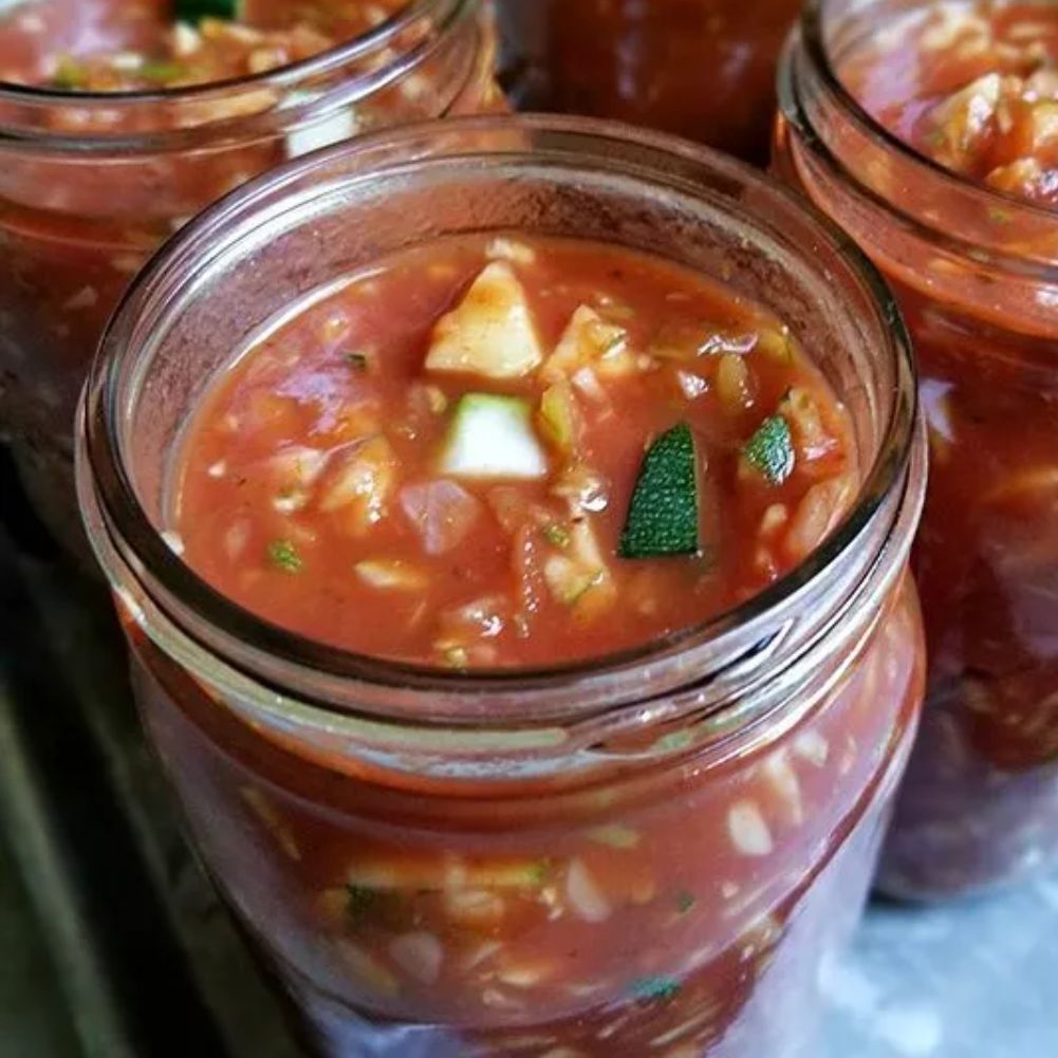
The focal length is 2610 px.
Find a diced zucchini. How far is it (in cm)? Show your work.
Position in the image: (665, 500)
Endpoints: (653, 555), (681, 424)
Apparent size = sqrt((681 - 653)^2 + (555 - 424)^2) = 134 px
Real size ≈ 1.4 cm
Depth = focal length * real size / apparent size = 2610 * 1.4 / 134 = 27.3 cm
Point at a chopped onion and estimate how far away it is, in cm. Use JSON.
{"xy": [440, 514], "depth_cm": 28.0}
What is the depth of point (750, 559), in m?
0.277
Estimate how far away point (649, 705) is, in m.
0.254
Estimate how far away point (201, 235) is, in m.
0.292
